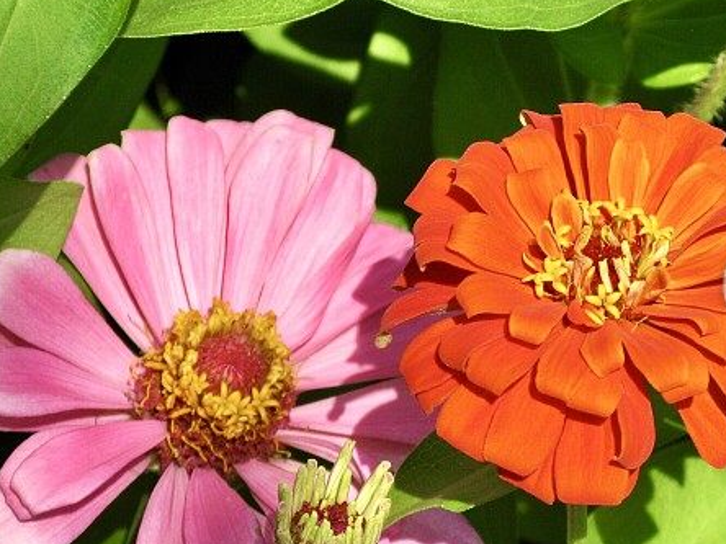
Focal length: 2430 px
In camera coordinates, the pink zinnia flower at [190, 366] has a depth of twenty-eight centimetres.
In camera coordinates, the flower center disc at [216, 387] has a depth of twenty-eight centimetres.
In camera coordinates, the pink petal at [136, 236] has a depth of twenty-nine centimetres.
In camera coordinates, point [623, 229] has a depth of twenty-six centimetres.
In camera coordinates, the orange zinnia flower at [592, 298] has a depth of twenty-six centimetres.
In camera coordinates, point [172, 396] has a depth of twenty-eight centimetres.
The distance between the camera and point [357, 363] comes out to twenty-nine centimetres.
